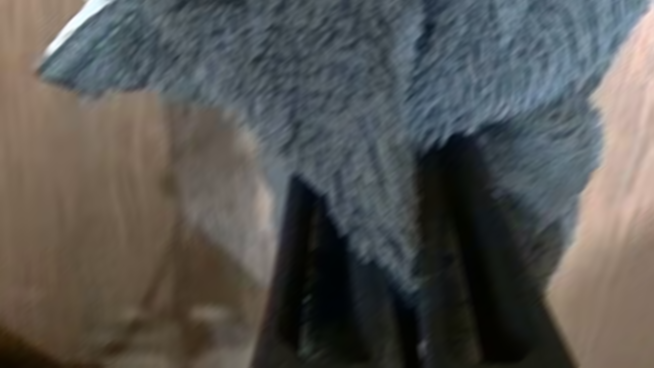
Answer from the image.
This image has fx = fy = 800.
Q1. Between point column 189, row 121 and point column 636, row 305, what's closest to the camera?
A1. Point column 189, row 121, by the look of it.

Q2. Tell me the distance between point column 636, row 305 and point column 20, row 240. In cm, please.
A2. Around 42.5 centimeters.

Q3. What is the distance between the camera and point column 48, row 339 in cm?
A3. 55.3 centimeters or so.

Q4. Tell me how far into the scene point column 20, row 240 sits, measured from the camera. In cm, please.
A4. Approximately 51.3 centimeters.

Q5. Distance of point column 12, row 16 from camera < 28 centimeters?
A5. no

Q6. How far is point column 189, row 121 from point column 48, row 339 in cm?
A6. Roughly 19.9 centimeters in a straight line.

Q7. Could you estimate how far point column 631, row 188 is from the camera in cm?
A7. Roughly 51.8 centimeters from the viewpoint.

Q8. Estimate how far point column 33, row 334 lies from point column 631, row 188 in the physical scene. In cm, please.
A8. Somewhere around 41.7 centimeters.

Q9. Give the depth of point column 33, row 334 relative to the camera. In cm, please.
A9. Close to 55.1 centimeters.

